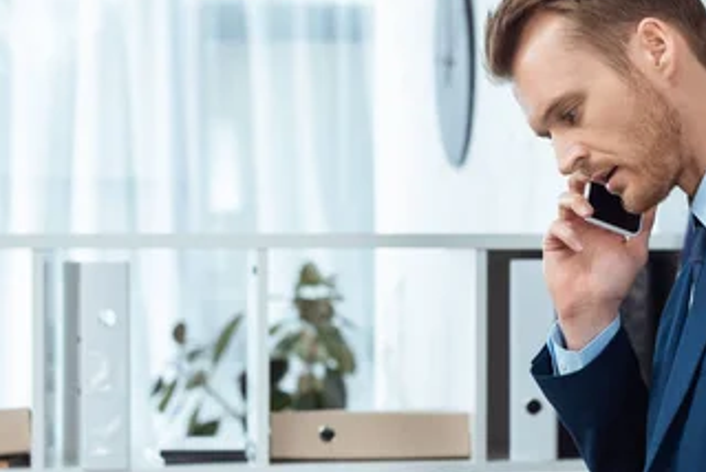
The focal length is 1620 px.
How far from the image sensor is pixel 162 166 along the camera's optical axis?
6776 mm

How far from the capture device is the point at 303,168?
6.87 meters

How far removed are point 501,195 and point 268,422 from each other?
187cm

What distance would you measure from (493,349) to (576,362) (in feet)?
3.64

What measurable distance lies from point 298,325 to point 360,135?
0.96 metres

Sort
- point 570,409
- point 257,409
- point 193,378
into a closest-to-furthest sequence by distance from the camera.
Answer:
point 570,409, point 257,409, point 193,378

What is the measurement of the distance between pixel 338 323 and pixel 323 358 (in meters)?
0.38

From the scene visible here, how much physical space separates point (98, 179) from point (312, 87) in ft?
3.19

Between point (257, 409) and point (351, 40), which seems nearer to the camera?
point (257, 409)

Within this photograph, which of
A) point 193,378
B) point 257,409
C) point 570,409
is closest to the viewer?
point 570,409

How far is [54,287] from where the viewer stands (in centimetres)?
295

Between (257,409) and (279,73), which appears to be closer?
(257,409)

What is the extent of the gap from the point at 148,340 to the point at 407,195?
125 centimetres

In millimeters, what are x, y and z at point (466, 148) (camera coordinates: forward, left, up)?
(5159, -361, 277)

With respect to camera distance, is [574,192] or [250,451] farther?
[250,451]

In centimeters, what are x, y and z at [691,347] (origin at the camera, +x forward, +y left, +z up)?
(145, -31, -10)

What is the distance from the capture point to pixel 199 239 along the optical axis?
9.08ft

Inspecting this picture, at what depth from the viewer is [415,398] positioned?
5927mm

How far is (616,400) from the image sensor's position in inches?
69.1

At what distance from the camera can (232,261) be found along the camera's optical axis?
6.73 meters

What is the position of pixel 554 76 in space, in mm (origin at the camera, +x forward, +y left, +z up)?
(1557, -194, 154)

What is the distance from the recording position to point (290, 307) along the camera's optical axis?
6640mm

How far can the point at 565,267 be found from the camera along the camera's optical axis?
1.83 meters
